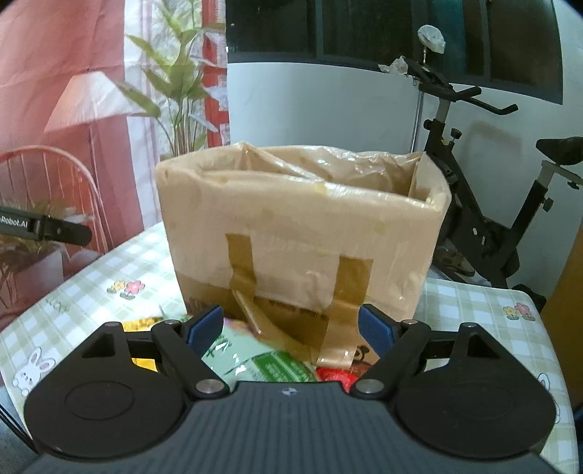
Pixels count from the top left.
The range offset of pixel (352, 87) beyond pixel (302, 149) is 810 millimetres.
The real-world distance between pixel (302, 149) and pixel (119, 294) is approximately 397 millimetres.
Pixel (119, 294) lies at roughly 409 millimetres from the camera.
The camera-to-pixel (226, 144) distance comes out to 846 millimetres.
